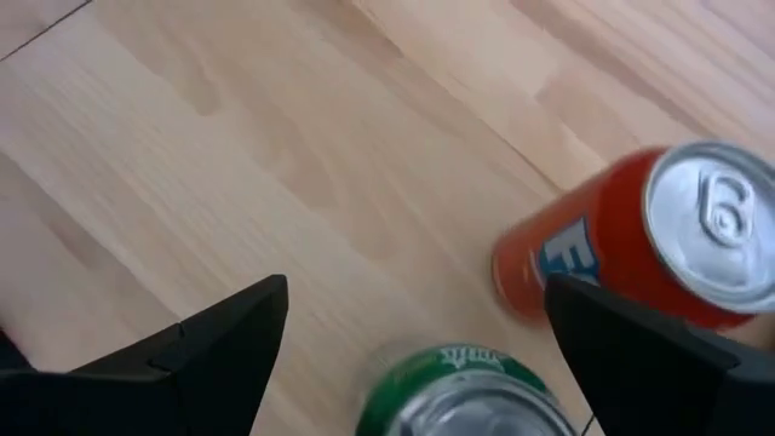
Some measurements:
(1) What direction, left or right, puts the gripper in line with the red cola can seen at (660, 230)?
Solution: right
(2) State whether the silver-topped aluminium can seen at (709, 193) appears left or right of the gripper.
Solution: right
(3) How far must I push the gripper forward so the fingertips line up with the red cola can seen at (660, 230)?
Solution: 0.010 meters
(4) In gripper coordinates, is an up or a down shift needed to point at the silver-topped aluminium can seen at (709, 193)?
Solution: up
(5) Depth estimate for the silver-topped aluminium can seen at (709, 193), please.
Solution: 0.115 meters
